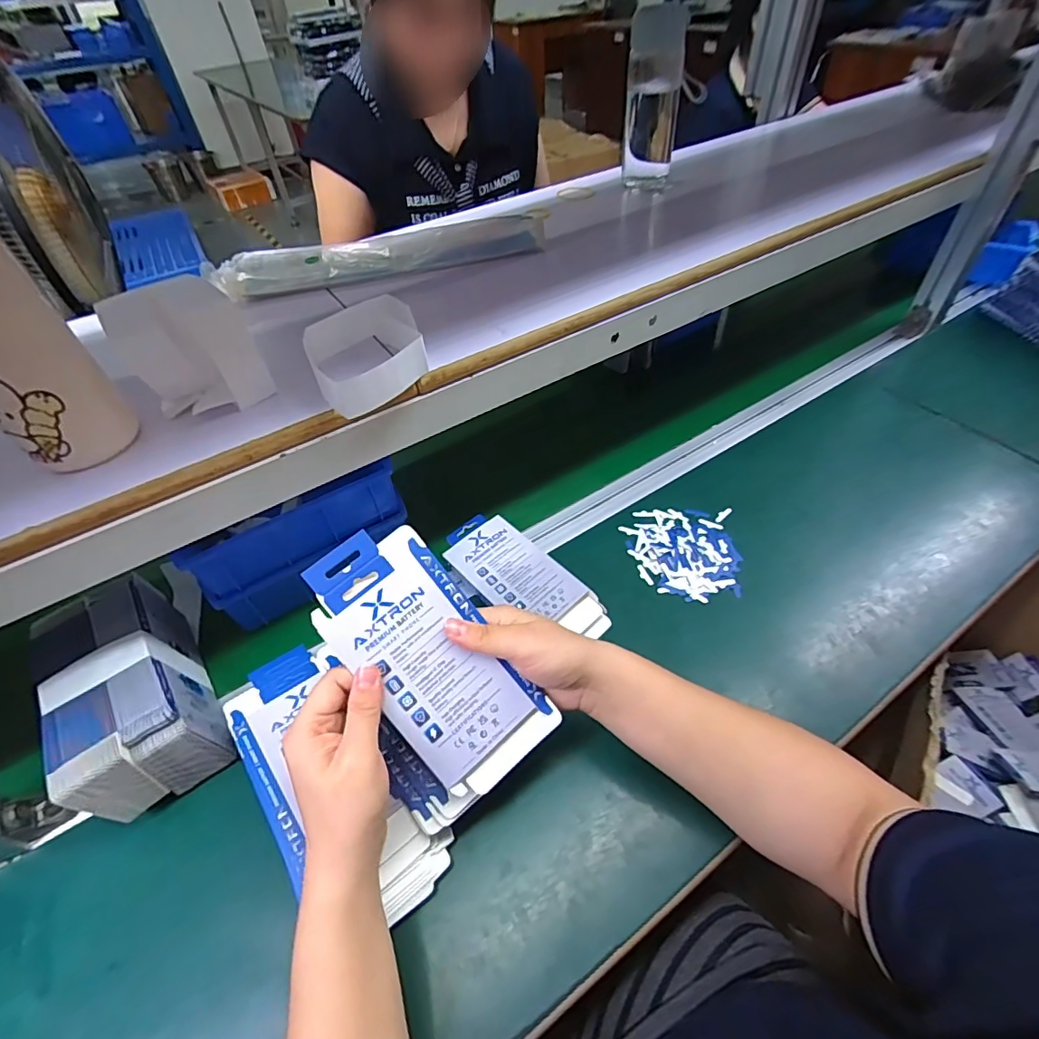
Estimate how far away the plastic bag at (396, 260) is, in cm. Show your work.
Edge pixels: (211, 282), (542, 235)
Real size ≈ 34.1 cm
Size in pixels = sqrt((542 - 211)^2 + (282 - 235)^2) = 334 px
Focal length ≈ 510 px
Distance = focal length * real size / size in pixels = 510 * 34.1 / 334 = 52.1 cm
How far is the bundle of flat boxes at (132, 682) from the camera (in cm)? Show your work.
Edge pixels: (78, 597), (154, 805)
Real size ≈ 19.2 cm
Size in pixels = sqrt((154 - 78)^2 + (805 - 597)^2) = 221 px
Distance = focal length * real size / size in pixels = 510 * 19.2 / 221 = 44.3 cm
